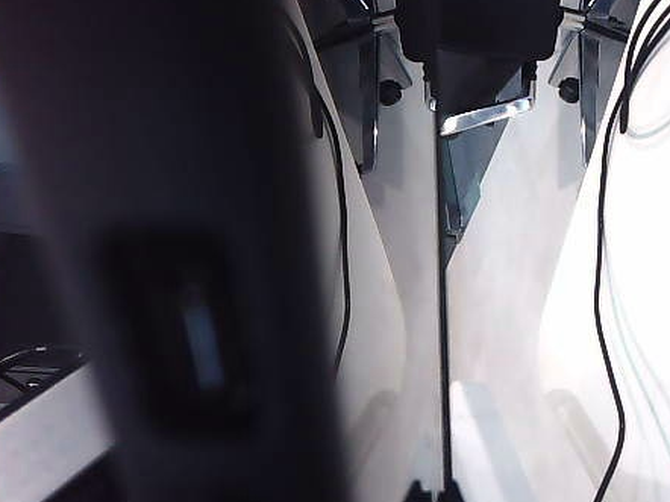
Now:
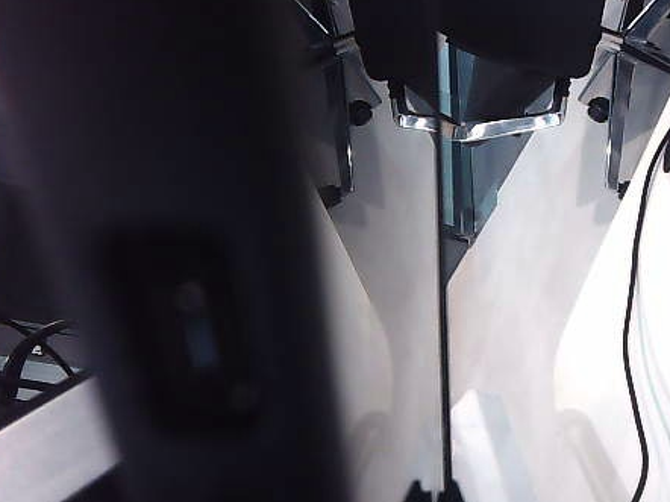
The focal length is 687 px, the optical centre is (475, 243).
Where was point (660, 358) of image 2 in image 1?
[634, 326]
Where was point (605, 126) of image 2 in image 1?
[577, 106]
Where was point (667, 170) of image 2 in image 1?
[623, 131]
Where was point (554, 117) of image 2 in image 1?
[524, 102]
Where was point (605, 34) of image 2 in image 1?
[567, 13]
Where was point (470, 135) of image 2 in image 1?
[444, 129]
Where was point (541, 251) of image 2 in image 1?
[528, 237]
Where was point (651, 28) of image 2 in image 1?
[611, 2]
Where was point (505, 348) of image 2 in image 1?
[502, 338]
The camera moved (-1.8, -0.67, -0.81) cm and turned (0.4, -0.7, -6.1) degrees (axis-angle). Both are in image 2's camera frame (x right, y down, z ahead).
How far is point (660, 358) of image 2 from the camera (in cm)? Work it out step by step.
Match in image 1: (634, 326)
Lens distortion: small
Without the rotation = (634, 326) rotated by (-0.4, 0.7, 6.1) degrees = (633, 348)
Shift in x = 633 - 660 = -27 px
Pixels from centre = 633 - 475 = 158 px
Depth = (focal length * move right - pixels from centre * move ahead) / shift = (687 * (-1.8) - 158 * (-0.81)) / (-27) = (-1236.6 - (-127.98)) / (-27) = -1108.62 / (-27) = 41.1 cm
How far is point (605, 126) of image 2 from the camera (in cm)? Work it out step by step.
Match in image 1: (577, 106)
Lens distortion: small
Without the rotation = (577, 106) rotated by (-0.4, 0.7, 6.1) degrees = (599, 123)
Shift in x = 599 - 605 = -6 px, too small to triangulate
Depth ≈ 192.9 cm
